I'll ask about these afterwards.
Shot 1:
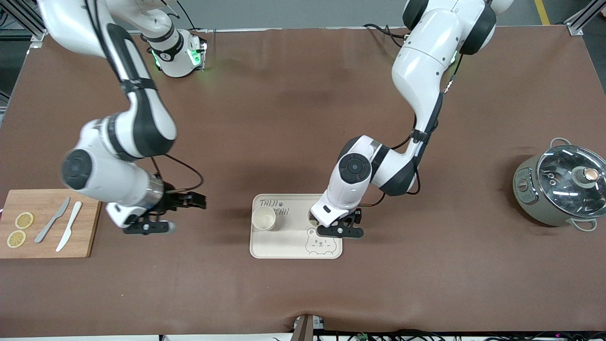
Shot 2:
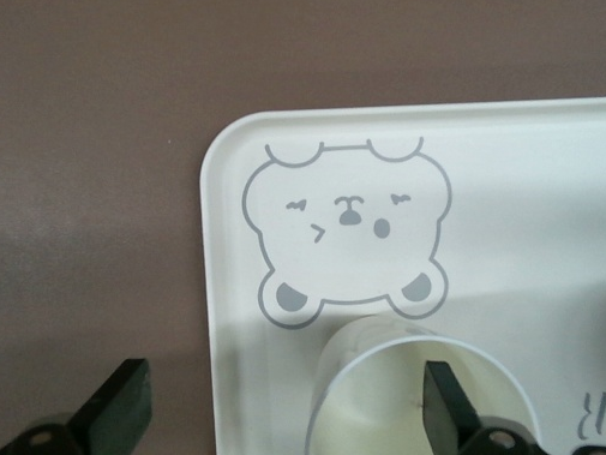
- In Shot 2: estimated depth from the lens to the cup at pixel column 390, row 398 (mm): 229
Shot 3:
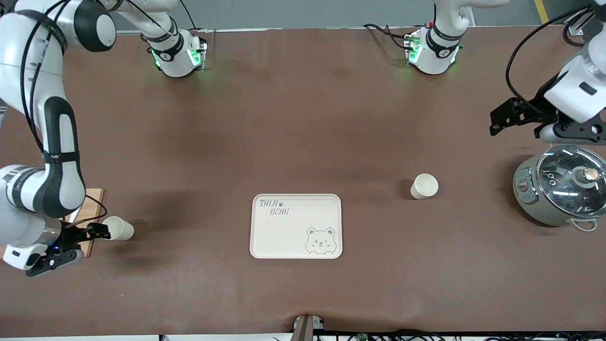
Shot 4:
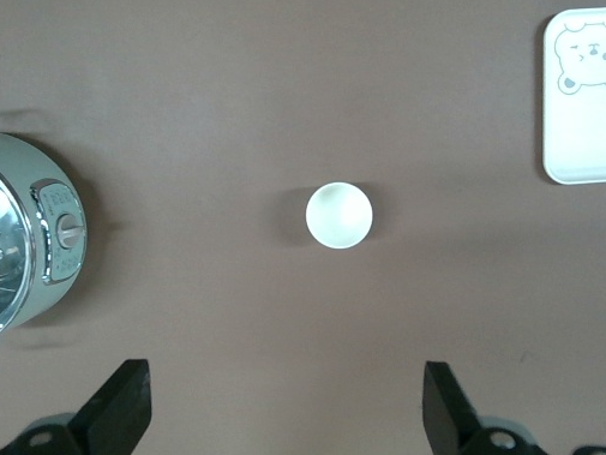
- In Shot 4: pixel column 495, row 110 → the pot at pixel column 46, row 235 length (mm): 563
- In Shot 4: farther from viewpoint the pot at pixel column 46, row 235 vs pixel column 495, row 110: pixel column 495, row 110
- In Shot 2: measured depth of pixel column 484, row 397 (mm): 208
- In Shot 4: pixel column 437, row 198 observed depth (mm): 618
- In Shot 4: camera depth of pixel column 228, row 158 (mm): 613
